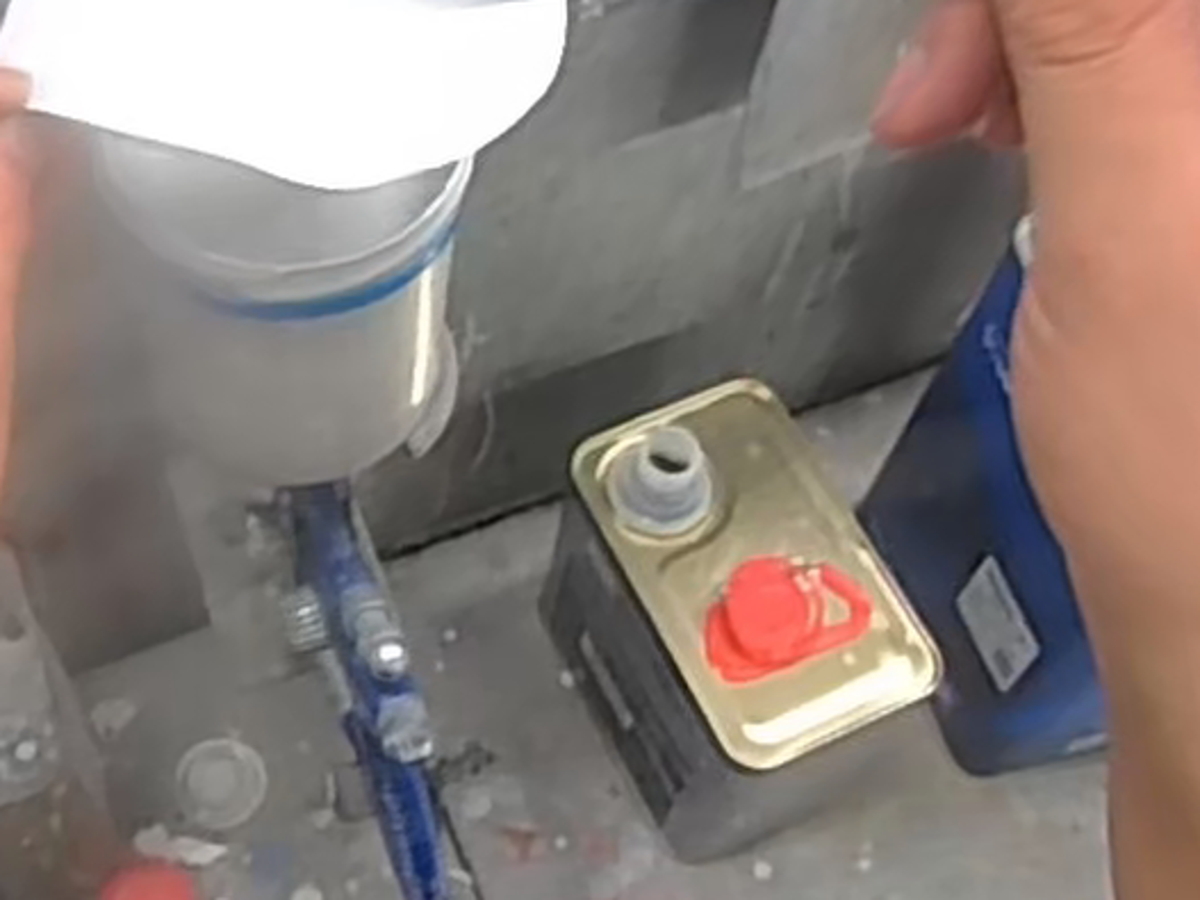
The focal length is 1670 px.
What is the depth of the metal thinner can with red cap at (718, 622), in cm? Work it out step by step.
Endpoints: (609, 429), (833, 802)
Real span: about 20.3 cm
Span in pixels = sqrt((833 - 609)^2 + (802 - 429)^2) = 435 px
Distance from the camera = focal length * real span / span in pixels = 1670 * 20.3 / 435 = 77.9 cm
